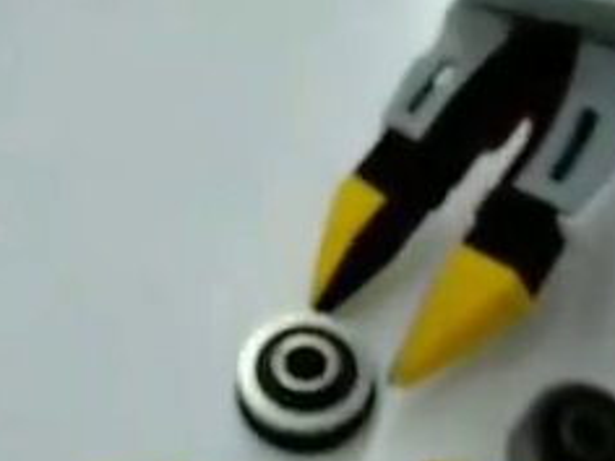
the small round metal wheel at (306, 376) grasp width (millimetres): 41
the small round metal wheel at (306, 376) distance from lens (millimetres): 161
